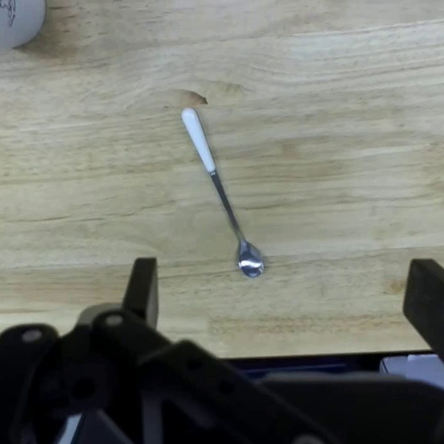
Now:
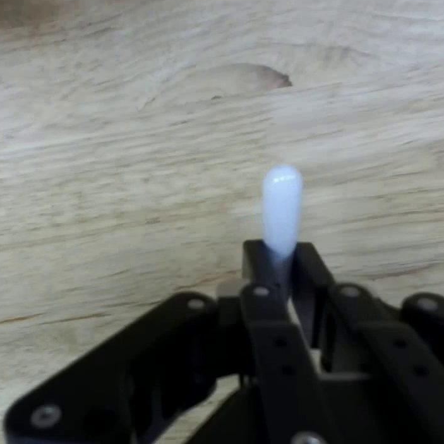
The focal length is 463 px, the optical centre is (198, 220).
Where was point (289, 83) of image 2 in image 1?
[206, 102]
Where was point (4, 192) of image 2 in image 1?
[48, 150]
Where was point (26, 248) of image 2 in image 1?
[60, 181]
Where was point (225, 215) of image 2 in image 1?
[169, 171]
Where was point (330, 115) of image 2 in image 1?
[228, 121]
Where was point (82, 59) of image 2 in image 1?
[91, 79]
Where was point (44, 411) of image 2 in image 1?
on the gripper
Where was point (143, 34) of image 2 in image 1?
[125, 68]
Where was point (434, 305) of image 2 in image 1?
on the gripper
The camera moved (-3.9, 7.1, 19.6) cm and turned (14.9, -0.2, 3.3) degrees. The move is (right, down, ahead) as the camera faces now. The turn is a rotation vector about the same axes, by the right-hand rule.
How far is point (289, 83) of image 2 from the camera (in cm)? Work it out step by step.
Match in image 1: (206, 102)
Lens distortion: small
Without the rotation = (206, 102) rotated by (-14.9, 0.2, -3.3) degrees = (204, 224)
Shift in y = 224 − 83 = 141 px
Pixels from centre = 224 − 220 = 4 px
Depth = (focal length × move down − pixels from centre × move ahead) ÷ shift = (463 × 7.1 − 4 × 19.6) ÷ 141 = (3287.3 − 78.4) ÷ 141 = 3208.9 ÷ 141 = 22.8 cm
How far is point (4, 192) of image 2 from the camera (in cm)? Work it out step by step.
Match in image 1: (48, 150)
Lens distortion: small
Without the rotation = (48, 150) rotated by (-14.9, 0.2, -3.3) degrees = (50, 280)
Shift in y = 280 − 192 = 88 px
Pixels from centre = 280 − 220 = 60 px
Depth = (focal length × move down − pixels from centre × move ahead) ÷ shift = (463 × 7.1 − 60 × 19.6) ÷ 88 = (3287.3 − 1176) ÷ 88 = 2111.3 ÷ 88 = 24.0 cm
